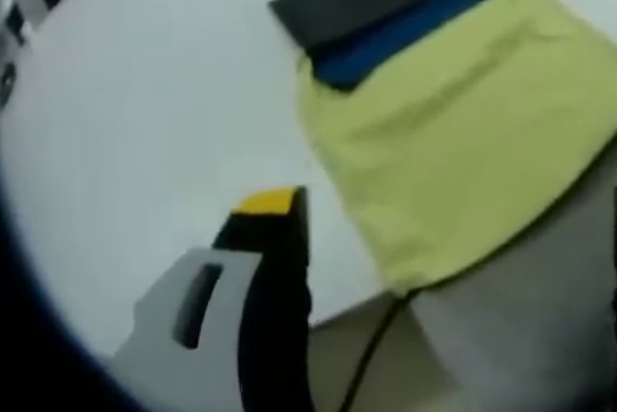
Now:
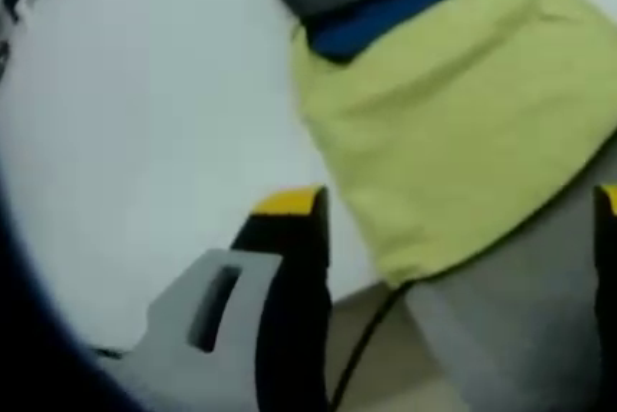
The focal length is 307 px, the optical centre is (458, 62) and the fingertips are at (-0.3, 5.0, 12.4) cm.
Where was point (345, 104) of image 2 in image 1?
[350, 127]
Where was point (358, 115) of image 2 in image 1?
[362, 138]
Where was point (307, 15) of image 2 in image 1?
[311, 45]
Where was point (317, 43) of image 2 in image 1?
[322, 72]
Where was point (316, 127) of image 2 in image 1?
[323, 150]
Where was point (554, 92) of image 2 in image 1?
[549, 108]
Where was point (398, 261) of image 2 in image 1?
[403, 271]
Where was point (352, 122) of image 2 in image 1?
[357, 144]
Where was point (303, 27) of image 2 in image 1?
[308, 58]
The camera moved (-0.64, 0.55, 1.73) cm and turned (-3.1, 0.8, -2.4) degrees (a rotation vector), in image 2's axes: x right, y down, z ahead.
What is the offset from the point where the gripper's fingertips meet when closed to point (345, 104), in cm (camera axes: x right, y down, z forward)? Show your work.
Same point in image 1: (350, 127)
Lens distortion: small
Corrected for the turn = (350, 127) rotated by (3.1, -0.8, 2.4) degrees = (344, 105)
Disparity in x = 344 - 345 = -1 px, too small to triangulate
Depth ≈ 23.2 cm
Right of the camera ≈ -9.1 cm
Down from the camera ≈ 3.3 cm
Offset = (right, down, depth) - fingertips = (-9.1, 3.3, 23.2) - (-0.3, 5.0, 12.4) = (-8.8, -1.7, 10.8) cm
Between the fingers? no
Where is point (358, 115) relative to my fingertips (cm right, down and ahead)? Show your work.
Same point in image 1: (362, 138)
Lens distortion: small
Corrected for the turn = (362, 138) rotated by (3.1, -0.8, 2.4) degrees = (356, 117)
Disparity in x = 356 - 358 = -2 px, too small to triangulate
Depth ≈ 22.8 cm
Right of the camera ≈ -7.8 cm
Down from the camera ≈ 4.1 cm
Offset = (right, down, depth) - fingertips = (-7.8, 4.1, 22.8) - (-0.3, 5.0, 12.4) = (-7.5, -0.9, 10.4) cm
Between the fingers? no
